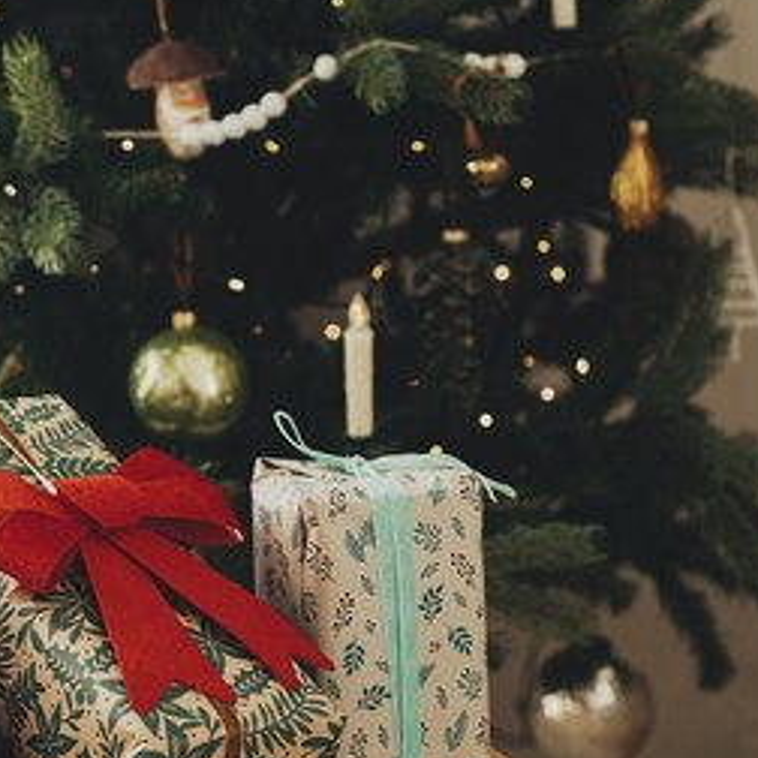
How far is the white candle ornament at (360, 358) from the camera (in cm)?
144.8
